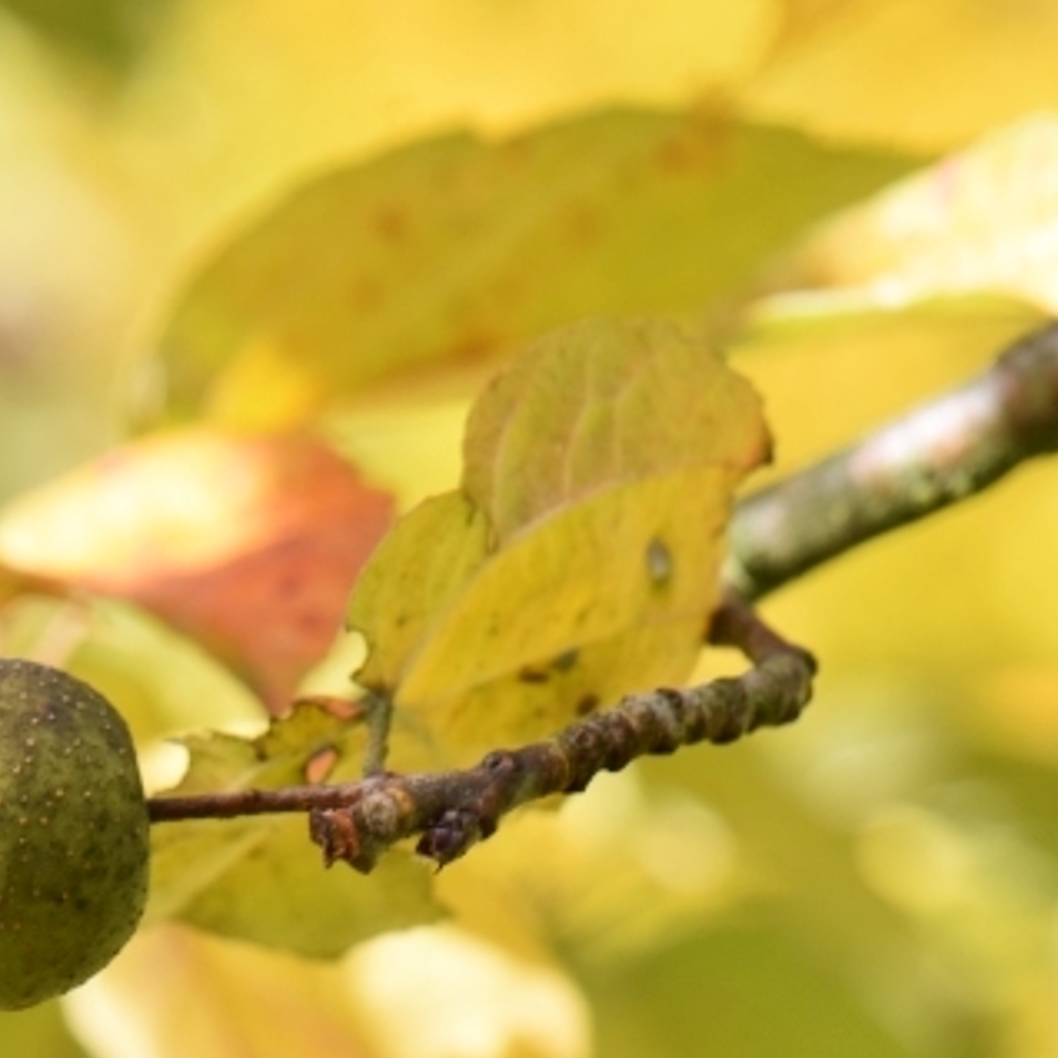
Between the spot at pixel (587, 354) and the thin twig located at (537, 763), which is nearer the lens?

Of the thin twig located at (537, 763) and the spot at pixel (587, 354), the one in front from the camera's view is the thin twig located at (537, 763).

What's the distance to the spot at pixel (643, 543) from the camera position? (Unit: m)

Looking through the camera, the spot at pixel (643, 543) is about 0.262 metres away.

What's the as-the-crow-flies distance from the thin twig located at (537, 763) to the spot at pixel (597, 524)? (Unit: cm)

A straight line from the thin twig located at (537, 763) to the spot at pixel (597, 524) would be 4.2 centimetres long.

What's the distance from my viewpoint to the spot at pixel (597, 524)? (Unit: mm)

Seen from the camera, the spot at pixel (597, 524) lies at a depth of 260 millimetres.

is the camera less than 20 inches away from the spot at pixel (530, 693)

Yes

